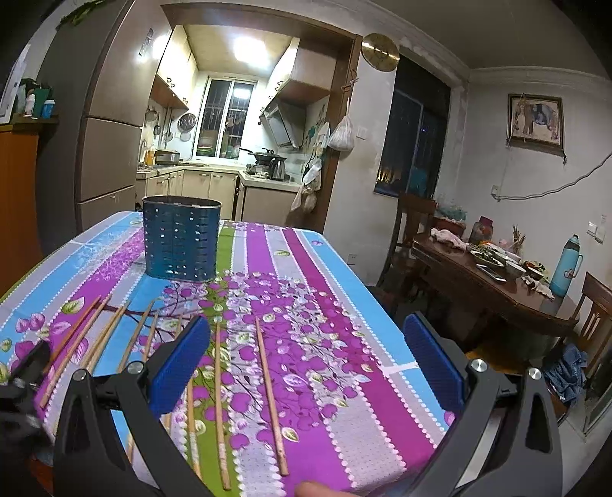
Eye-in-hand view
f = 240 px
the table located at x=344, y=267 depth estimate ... 0.61 m
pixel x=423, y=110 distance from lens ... 1.70 m
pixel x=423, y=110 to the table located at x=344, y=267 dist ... 2.00 m
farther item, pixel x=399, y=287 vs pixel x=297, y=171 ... pixel x=297, y=171
